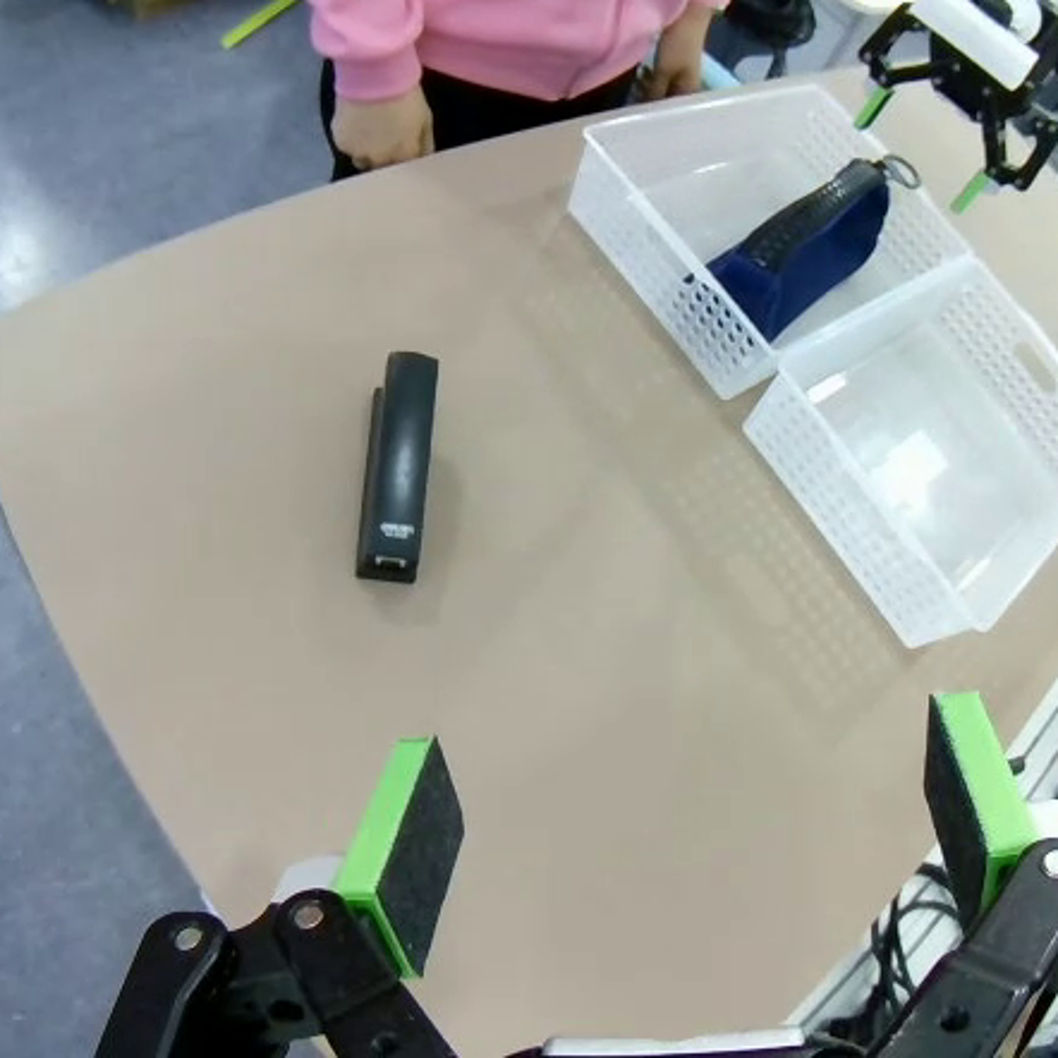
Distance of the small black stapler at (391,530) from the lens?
That's 42.7 centimeters.
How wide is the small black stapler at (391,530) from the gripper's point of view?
roughly 3.1 centimeters
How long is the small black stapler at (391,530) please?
I make the small black stapler at (391,530) about 12.1 centimeters.
